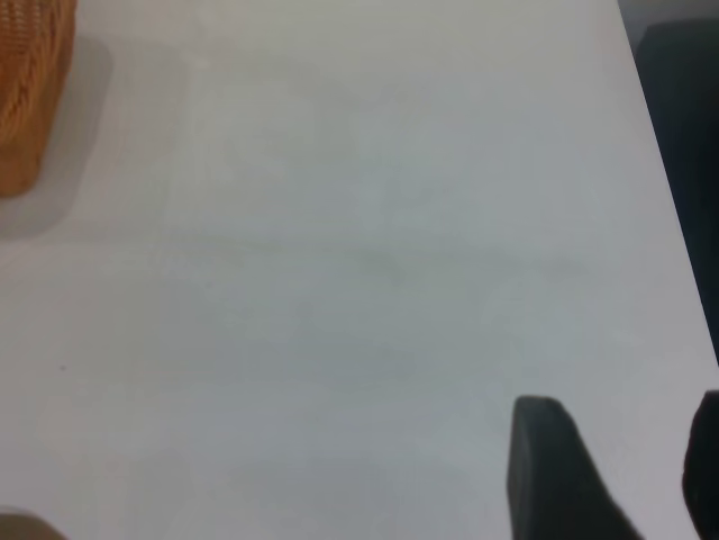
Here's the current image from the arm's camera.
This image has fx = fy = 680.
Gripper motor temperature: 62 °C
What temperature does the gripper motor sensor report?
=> 62 °C
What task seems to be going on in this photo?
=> The gripper seems to be over a mostly clear table, perhaps for a tabletop pick-and-place task, but it isn't clear which.
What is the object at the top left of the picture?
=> It is a brown woven basket, only partly in view.
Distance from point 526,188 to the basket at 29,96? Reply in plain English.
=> A string stretched from the basket at 29,96 to point 526,188 would measure 36.8 centimetres.
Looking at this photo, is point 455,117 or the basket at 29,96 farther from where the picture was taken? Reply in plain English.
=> Between point 455,117 and the basket at 29,96, the more distant from the lens is point 455,117.
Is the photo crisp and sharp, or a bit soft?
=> The photo is a bit soft and blurry.
